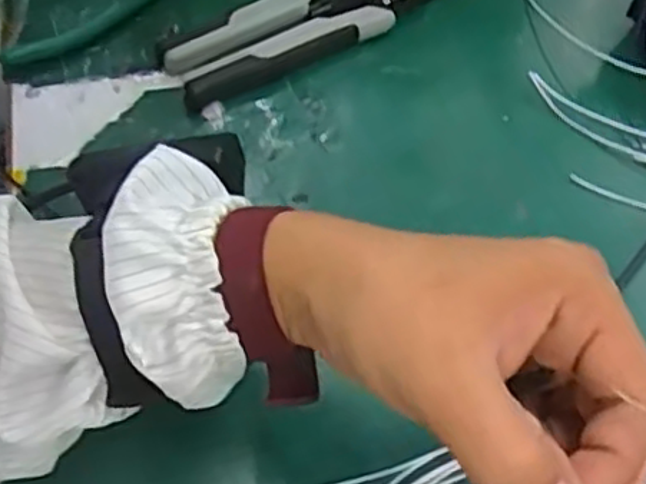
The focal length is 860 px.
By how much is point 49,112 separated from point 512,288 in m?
0.28

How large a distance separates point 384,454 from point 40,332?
149mm

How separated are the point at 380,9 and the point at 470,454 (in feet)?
1.02

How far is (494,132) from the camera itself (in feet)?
1.55

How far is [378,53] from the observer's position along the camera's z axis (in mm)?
483

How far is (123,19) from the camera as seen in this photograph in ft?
1.55

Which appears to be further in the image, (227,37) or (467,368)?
(227,37)

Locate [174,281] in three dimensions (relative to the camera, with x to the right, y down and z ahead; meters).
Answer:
(-0.052, 0.014, 0.297)

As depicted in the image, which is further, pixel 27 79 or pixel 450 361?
pixel 27 79

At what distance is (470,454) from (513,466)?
1.2cm

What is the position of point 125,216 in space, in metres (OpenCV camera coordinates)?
(-0.068, -0.009, 0.294)

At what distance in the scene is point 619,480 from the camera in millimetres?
249

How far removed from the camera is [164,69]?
46.0 centimetres

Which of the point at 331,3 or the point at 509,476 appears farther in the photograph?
the point at 331,3

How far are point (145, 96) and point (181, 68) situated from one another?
25 millimetres

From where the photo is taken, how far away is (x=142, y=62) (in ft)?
1.52

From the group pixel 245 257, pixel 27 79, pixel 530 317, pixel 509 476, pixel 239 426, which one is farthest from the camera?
pixel 27 79

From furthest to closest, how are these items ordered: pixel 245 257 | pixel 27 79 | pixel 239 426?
pixel 27 79
pixel 239 426
pixel 245 257

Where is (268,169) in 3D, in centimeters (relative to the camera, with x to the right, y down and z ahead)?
(-2.8, -3.7, 44.1)

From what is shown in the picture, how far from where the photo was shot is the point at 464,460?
236 mm

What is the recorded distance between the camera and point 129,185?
0.993ft

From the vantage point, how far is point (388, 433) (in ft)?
1.20

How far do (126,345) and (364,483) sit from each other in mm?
122
